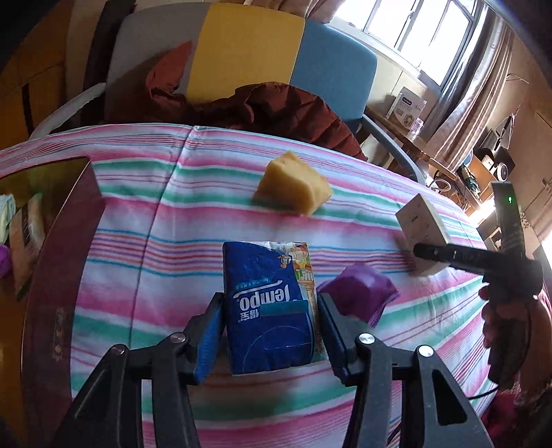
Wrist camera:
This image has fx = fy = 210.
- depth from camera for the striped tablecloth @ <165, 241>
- 0.16 m.
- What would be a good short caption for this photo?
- Two grippers at work over a colourful striped tablecloth.
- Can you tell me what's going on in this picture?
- A black two-fingered gripper is at a blue packet with white lettering above a table with a striped cloth, where a few other small items lie, while another gripper on the right is at a small whitish box.
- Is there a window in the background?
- Yes, there is a bright window with curtains at the upper right.
